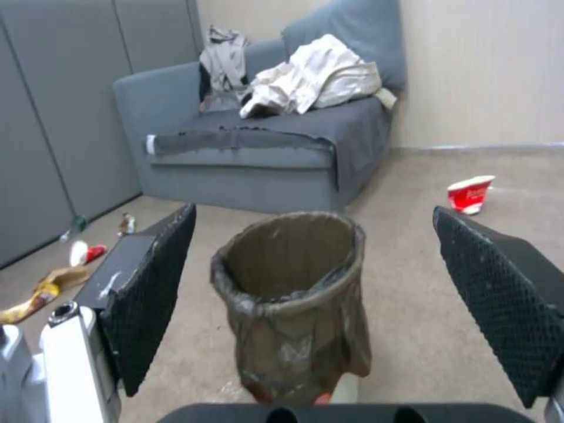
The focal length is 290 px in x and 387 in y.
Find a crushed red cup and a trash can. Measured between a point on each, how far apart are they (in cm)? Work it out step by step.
Crushed red cup: pixel (469, 194), depth ≈ 95.1 cm
Trash can: pixel (294, 305), depth ≈ 37.4 cm
Difference in the image plane ≈ 62.0 cm
Depth difference = 95.1 - 37.4 = 57.7 cm
Distance = √(difference in the image plane² + depth difference²) = √(62.0² + 57.7²) = 84.7 cm
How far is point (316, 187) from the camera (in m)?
1.092
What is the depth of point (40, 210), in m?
1.507
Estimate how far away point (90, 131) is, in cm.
165.0
